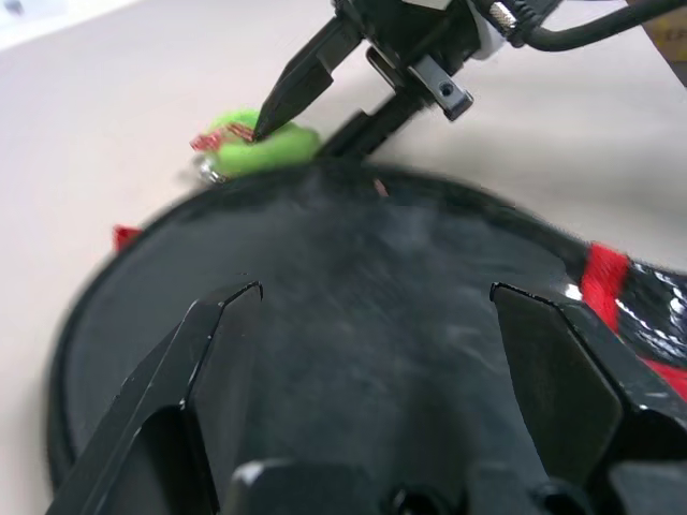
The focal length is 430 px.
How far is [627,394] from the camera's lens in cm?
6.0

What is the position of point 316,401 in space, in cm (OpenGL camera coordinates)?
(-0.8, -4.4, -13.2)

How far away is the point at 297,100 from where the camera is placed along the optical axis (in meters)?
0.217

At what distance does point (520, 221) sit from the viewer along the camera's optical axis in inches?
7.47

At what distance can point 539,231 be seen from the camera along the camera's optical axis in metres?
0.187

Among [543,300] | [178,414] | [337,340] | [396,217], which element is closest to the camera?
[178,414]

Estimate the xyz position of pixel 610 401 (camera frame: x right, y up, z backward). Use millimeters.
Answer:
(40, -21, -62)

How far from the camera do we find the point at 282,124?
0.752ft

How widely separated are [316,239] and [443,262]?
0.055m

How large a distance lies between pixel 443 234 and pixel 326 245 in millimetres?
52

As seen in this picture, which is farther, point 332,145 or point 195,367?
point 332,145

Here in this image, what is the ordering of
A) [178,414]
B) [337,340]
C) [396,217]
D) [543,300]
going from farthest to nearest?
1. [396,217]
2. [337,340]
3. [543,300]
4. [178,414]

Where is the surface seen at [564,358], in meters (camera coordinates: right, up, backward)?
(0.038, -0.017, -0.073)

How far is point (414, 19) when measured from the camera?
7.15 inches

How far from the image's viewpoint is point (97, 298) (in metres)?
0.154

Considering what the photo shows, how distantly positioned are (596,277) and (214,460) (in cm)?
16.4

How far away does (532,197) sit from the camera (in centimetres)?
21.6

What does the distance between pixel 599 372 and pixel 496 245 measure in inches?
4.90

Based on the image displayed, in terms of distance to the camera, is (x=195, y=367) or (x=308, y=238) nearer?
(x=195, y=367)

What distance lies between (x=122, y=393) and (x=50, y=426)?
86 mm

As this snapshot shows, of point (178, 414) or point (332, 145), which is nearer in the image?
point (178, 414)

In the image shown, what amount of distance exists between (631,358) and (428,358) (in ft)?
0.261

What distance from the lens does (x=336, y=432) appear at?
125 mm
